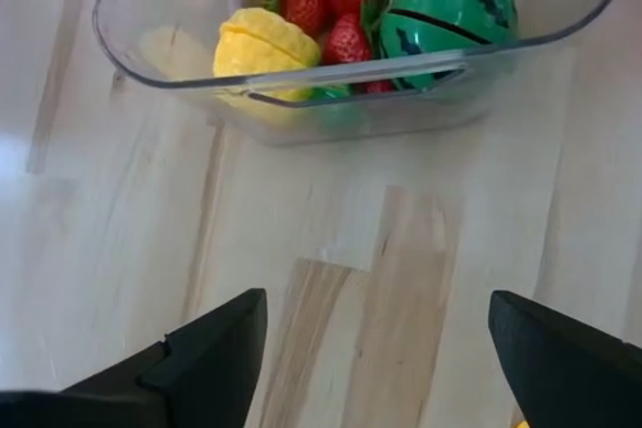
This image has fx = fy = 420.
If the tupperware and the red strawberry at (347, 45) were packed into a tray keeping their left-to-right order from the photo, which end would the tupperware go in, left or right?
left
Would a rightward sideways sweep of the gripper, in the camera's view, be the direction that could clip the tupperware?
no
